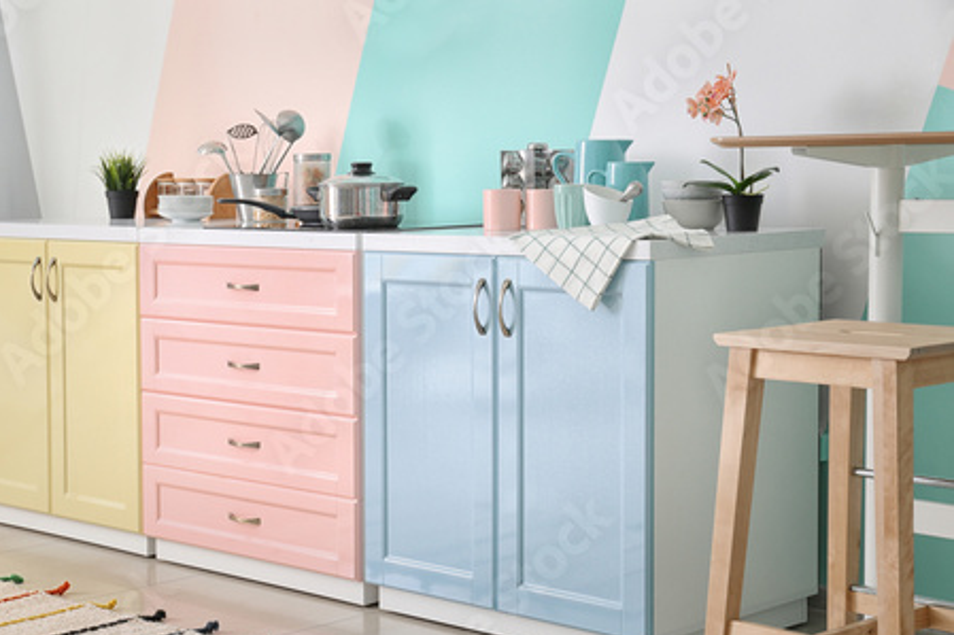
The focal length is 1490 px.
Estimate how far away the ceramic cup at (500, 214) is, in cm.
342.2
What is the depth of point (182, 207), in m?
3.98
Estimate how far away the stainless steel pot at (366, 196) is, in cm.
361.1
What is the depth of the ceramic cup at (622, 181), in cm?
334.4
